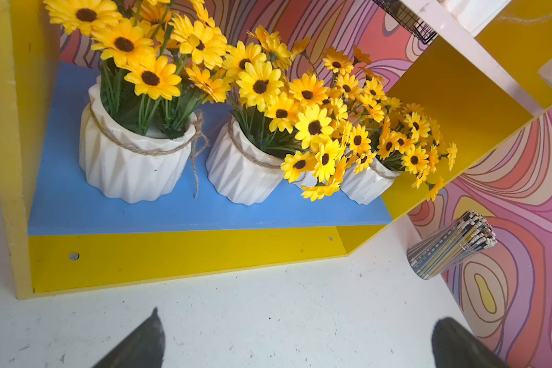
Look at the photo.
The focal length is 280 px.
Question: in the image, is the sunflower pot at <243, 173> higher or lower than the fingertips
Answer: higher

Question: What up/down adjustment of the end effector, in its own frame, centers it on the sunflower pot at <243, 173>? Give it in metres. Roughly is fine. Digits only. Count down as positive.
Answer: 0.04

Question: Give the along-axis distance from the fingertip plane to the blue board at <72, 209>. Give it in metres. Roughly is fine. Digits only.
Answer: 0.14

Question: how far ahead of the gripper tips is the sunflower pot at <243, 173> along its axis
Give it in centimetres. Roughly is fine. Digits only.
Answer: 21

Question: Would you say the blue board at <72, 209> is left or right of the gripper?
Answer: left

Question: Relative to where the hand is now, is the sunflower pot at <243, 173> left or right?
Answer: left

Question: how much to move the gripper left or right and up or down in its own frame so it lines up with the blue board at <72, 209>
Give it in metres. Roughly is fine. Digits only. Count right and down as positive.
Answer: (-0.19, 0.04)

